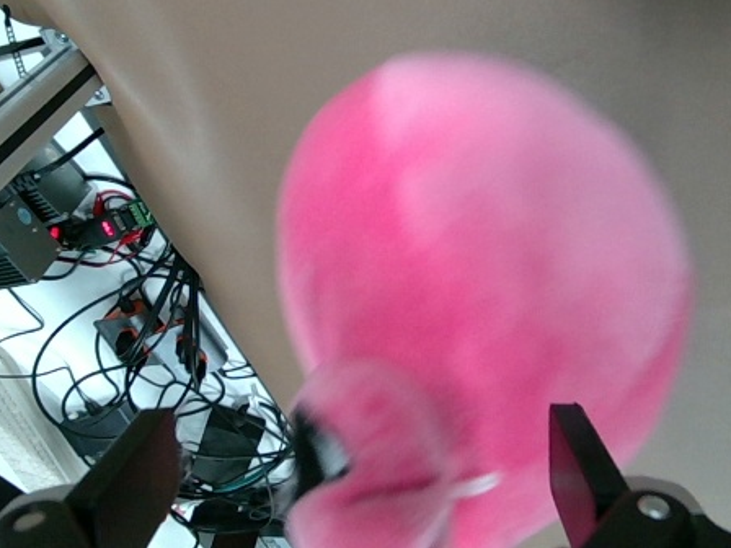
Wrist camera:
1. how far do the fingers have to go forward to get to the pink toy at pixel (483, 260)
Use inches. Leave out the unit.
3.7
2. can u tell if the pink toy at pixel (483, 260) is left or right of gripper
right
